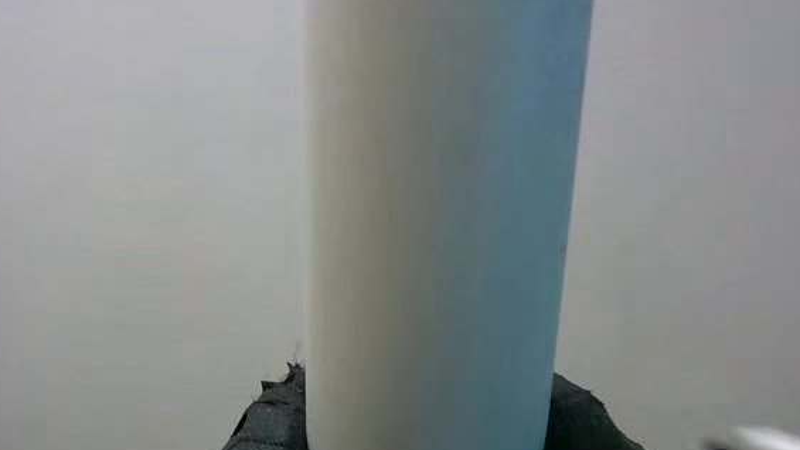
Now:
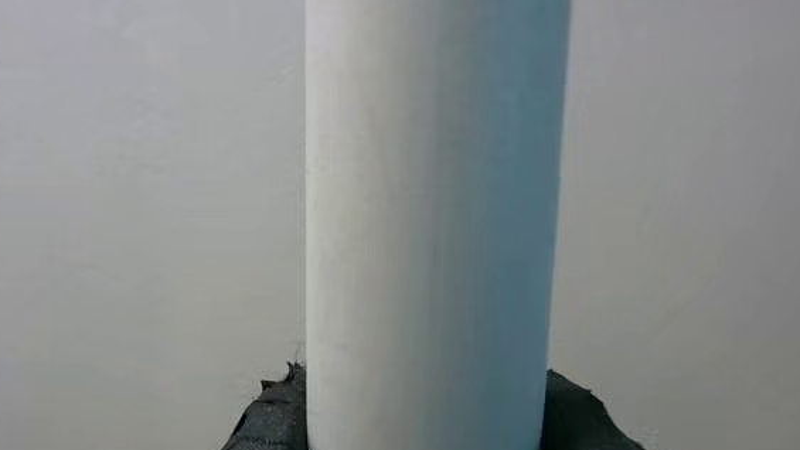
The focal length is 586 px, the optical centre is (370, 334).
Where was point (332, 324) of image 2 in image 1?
moved
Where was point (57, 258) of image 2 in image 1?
[210, 292]
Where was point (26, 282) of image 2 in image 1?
[182, 307]
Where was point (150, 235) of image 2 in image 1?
[286, 287]
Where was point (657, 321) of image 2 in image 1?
[704, 433]
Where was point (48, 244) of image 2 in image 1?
[207, 280]
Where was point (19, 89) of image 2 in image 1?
[214, 163]
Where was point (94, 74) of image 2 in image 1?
[272, 160]
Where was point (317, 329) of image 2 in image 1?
moved
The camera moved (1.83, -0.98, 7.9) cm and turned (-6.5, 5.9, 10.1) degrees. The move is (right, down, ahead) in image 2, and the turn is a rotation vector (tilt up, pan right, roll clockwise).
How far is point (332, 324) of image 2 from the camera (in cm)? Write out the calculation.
In image 1: it moved, so can't triangulate
Estimated depth ≈ 6.9 cm
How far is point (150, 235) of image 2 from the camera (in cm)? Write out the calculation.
In image 1: (286, 287)
Lens distortion: small
Corrected for the turn = (286, 287) rotated by (6.5, -5.9, -10.1) degrees = (209, 239)
Parallax in x = 209 - 150 = 59 px
Pixels from centre = 209 - 370 = -161 px
Depth = (focal length * move right - pixels from centre * move ahead) / parallax = (586 * 1.83 - (-161) * 7.9) / 59 = (1072.38 - (-1271.9)) / 59 = 2344.28 / 59 = 39.7 cm
